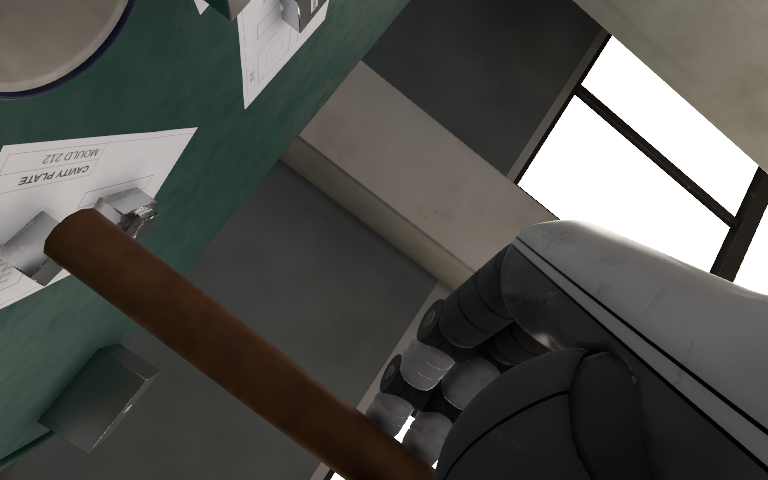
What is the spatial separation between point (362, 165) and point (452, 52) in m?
1.033

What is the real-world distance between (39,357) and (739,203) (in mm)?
3530

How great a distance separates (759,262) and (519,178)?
5.595 feet

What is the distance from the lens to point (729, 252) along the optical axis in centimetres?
273.7

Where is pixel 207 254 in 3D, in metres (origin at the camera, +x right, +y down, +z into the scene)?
(-0.752, 0.062, 1.991)

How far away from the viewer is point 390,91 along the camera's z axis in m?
1.879

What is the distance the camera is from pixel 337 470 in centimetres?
20.7

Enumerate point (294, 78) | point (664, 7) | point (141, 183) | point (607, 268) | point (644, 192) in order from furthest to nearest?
1. point (644, 192)
2. point (664, 7)
3. point (294, 78)
4. point (141, 183)
5. point (607, 268)

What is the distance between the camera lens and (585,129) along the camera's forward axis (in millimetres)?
2685

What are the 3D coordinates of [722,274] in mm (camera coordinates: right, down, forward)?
(1957, 199, 2701)

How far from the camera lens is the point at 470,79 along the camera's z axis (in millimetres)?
2441

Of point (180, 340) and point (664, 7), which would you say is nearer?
point (180, 340)

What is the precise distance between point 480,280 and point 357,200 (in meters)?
1.791

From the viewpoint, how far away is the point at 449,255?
6.096 ft

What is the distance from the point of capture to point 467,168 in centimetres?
191.9

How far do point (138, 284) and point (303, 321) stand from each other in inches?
74.89

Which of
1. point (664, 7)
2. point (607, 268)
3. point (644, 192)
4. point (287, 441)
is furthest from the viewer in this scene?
point (644, 192)

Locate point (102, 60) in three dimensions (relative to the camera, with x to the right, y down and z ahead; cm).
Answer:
(-20.9, -13.3, 34.7)

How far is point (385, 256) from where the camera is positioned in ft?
7.183

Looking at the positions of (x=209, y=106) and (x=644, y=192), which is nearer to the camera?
(x=209, y=106)

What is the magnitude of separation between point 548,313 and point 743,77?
80.57 inches

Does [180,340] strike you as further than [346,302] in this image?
No

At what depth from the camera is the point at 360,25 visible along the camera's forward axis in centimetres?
105.4
